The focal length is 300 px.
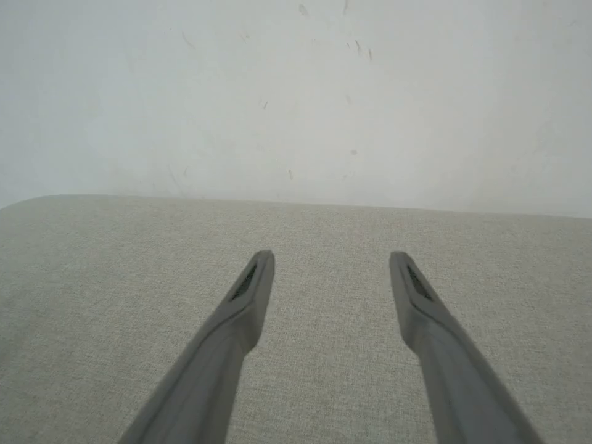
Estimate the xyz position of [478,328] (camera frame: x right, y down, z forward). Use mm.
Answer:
(147, 87, 228)

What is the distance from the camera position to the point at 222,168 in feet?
2.071

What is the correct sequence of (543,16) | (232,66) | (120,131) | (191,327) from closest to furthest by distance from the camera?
(191,327)
(543,16)
(232,66)
(120,131)

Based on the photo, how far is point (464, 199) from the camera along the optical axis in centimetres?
51.7

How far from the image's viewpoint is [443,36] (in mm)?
397

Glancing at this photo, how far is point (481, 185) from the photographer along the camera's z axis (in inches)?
19.50

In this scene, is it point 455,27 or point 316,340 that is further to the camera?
point 455,27

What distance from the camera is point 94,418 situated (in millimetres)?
212

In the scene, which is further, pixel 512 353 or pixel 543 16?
pixel 543 16

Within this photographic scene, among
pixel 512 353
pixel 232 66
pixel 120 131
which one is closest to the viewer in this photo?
pixel 512 353

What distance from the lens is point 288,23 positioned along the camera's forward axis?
448 millimetres

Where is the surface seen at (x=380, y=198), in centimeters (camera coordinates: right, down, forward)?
(16.0, -4.3, 56.6)

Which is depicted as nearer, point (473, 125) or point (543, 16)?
point (543, 16)

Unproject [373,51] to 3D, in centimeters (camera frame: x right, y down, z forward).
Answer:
(11.3, -25.2, 43.5)

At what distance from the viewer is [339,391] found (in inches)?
7.98

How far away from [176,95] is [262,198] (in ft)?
0.802

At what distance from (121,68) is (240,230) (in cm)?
41.5

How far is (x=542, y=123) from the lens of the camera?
1.364ft

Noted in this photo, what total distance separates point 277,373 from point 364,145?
15.99 inches

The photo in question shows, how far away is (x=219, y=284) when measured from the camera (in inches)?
12.02

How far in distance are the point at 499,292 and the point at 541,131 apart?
1.069 ft

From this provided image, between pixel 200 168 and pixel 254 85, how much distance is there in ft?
0.712

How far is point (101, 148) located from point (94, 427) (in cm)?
63.5
